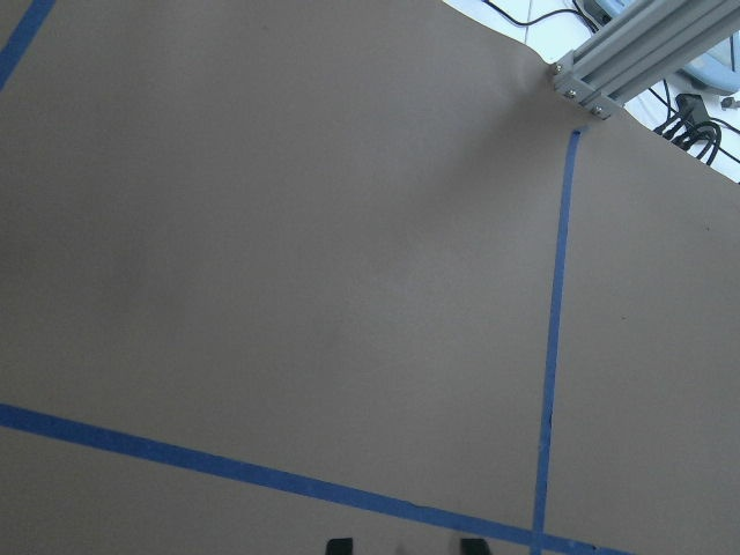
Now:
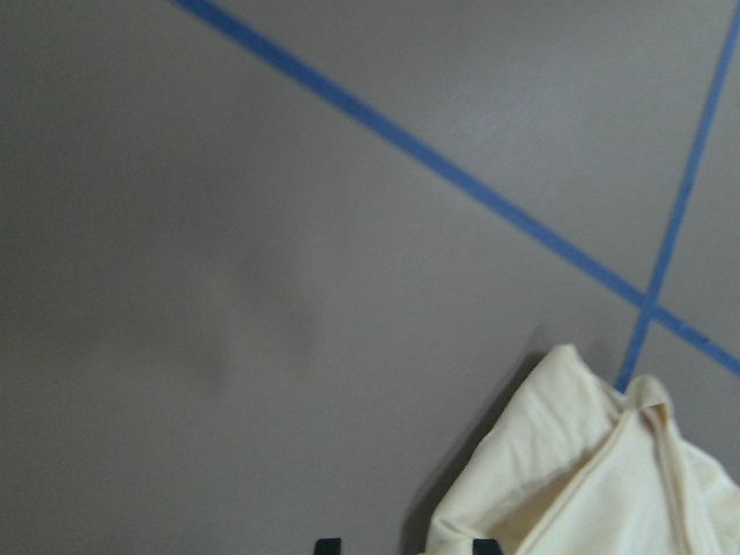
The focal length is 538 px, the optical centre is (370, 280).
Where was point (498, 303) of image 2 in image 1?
out of view
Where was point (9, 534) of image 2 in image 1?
out of view
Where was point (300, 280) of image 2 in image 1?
out of view
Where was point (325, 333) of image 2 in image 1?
out of view
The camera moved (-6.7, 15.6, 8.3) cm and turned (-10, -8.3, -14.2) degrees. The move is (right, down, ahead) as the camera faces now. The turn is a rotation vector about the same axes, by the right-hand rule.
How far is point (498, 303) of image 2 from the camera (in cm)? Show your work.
In image 1: out of view, so can't triangulate
Depth by eye ≈ 26.4 cm
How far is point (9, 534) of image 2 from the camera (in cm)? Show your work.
In image 1: out of view, so can't triangulate
Depth by eye ≈ 18.9 cm
